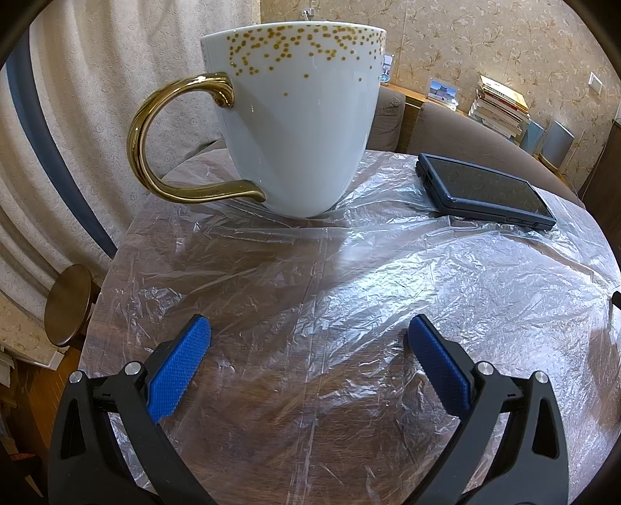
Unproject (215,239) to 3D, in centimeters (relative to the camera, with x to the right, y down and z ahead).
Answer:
(-5.9, -0.9, 14.3)

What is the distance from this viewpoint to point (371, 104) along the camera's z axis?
95mm

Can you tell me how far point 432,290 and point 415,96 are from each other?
3.674 ft

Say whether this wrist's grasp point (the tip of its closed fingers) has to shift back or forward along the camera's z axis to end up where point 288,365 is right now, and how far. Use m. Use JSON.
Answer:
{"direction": "back", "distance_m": 0.028}

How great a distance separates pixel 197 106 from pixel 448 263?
4.300ft

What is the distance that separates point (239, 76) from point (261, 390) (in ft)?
0.43

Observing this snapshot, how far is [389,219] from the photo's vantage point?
0.15 m

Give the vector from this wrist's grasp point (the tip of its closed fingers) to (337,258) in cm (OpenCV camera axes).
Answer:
(1.7, -3.2, 0.5)

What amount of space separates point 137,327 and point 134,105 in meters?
1.10

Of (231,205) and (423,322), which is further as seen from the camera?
(231,205)

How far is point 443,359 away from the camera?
0.07 metres

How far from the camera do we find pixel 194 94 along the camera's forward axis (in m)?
0.90

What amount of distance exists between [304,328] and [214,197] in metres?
0.08

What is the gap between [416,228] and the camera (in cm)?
15.0

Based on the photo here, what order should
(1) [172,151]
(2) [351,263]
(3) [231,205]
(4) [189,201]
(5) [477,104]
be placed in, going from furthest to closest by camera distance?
(1) [172,151]
(5) [477,104]
(3) [231,205]
(2) [351,263]
(4) [189,201]

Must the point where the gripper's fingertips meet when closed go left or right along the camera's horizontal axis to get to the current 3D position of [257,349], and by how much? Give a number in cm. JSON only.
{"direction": "left", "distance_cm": 2.4}

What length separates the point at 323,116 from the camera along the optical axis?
0.285ft

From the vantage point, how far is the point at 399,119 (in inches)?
34.13

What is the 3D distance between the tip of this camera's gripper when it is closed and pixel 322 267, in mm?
28

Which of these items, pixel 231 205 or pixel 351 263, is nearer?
pixel 351 263

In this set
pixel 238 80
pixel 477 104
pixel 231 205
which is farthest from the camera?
pixel 477 104

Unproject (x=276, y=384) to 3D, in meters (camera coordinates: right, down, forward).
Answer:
(-0.015, 0.060, 0.097)

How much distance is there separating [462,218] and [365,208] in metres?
0.08

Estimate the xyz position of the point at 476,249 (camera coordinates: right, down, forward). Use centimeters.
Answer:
(12.1, -0.2, 14.1)

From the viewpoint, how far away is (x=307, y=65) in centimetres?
6.6

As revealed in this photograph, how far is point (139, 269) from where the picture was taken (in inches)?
5.12

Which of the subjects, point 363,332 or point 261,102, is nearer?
point 261,102
